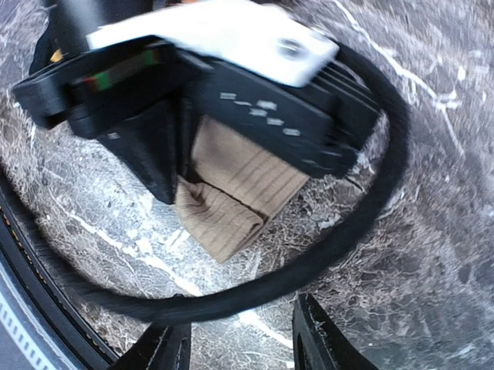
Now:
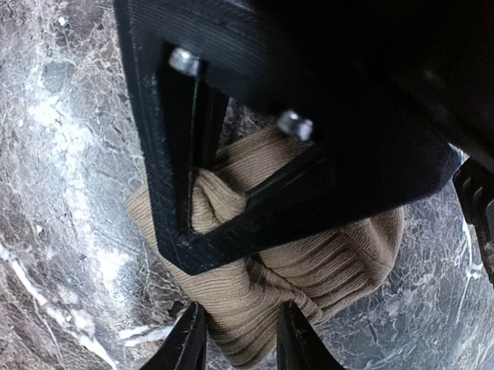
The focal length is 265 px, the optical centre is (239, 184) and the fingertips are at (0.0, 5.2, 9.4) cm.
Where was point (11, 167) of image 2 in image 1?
[83, 182]
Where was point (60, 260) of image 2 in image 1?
[122, 213]
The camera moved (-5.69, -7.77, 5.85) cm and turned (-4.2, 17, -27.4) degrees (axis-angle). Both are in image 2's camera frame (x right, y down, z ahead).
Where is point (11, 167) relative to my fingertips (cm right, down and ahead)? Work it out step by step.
Match in image 1: (83, 182)
Lens distortion: too large to triangulate
Depth ≈ 8.6 cm
Right of the camera ≈ -10.1 cm
Down from the camera ≈ -0.8 cm
From the fingertips = (right, down, depth) - fingertips = (-10.1, -0.8, 8.6) - (0.0, 5.2, 9.4) = (-10.1, -6.0, -0.8) cm
Between the fingers? no
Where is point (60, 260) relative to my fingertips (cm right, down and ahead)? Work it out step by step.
Match in image 1: (122, 213)
Lens distortion: too large to triangulate
Depth ≈ 9.2 cm
Right of the camera ≈ -7.6 cm
Down from the camera ≈ 3.2 cm
From the fingertips = (right, down, depth) - fingertips = (-7.6, 3.2, 9.2) - (0.0, 5.2, 9.4) = (-7.6, -2.0, -0.2) cm
Between the fingers? no
